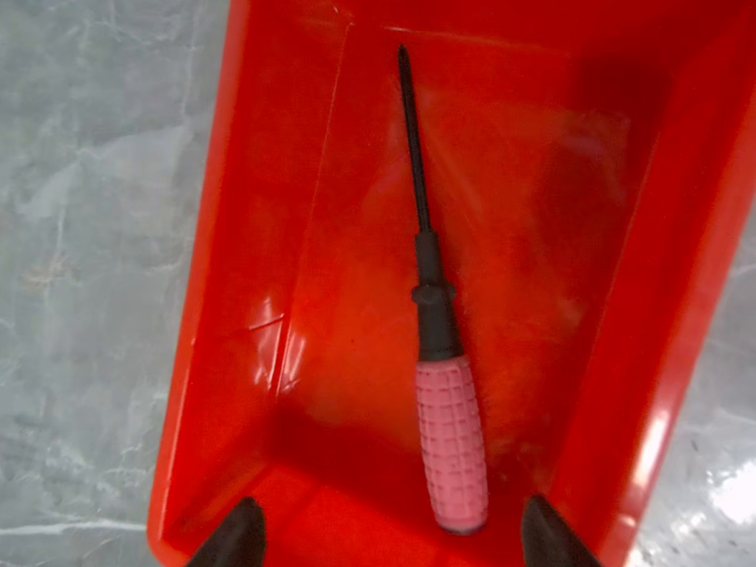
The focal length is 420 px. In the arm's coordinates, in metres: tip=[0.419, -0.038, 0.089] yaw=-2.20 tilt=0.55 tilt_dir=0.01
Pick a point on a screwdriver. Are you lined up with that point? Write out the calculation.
Screwdriver: pixel (452, 442)
Going straight down, the gripper lands at: (423, 440)
Offset right in the image ≈ 0.010 m
Offset up in the image ≈ 0.001 m
Image right, in the arm's axes = (cos(yaw), sin(yaw)) = (cos(-2.20), sin(-2.20)) = (-0.589, -0.808)
Image up, in the arm's axes = (-sin(yaw), cos(yaw)) = (0.808, -0.589)
Move = offset right × image right + offset up × image up = 0.010 × (-0.589, -0.808) + 0.001 × (0.808, -0.589) = (-0.005, -0.009) m
Goal = tip + move = (0.419, -0.038) + (-0.005, -0.009) = (0.414, -0.047) m
Length of the move = √((-0.005)² + (-0.009)²) = 0.010 m
Lined up (within 0.02 m)? 0.010 < 0.02, so yes
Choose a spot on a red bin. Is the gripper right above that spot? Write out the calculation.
Red bin: pixel (204, 240)
Going straight down, the gripper lands at: (423, 440)
Offset right in the image ≈ -0.058 m
Offset up in the image ≈ 0.062 m
Image right, in the arm's axes = (cos(yaw), sin(yaw)) = (cos(-2.20), sin(-2.20)) = (-0.589, -0.808)
Image up, in the arm's axes = (-sin(yaw), cos(yaw)) = (0.808, -0.589)
Move = offset right × image right + offset up × image up = -0.058 × (-0.589, -0.808) + 0.062 × (0.808, -0.589) = (0.084, 0.010) m
Goal = tip + move = (0.419, -0.038) + (0.084, 0.010) = (0.503, -0.028) m
Length of the move = √(0.084² + 0.010²) = 0.085 m
Lined up (within 0.02 m)? 0.085 ≥ 0.02, so no
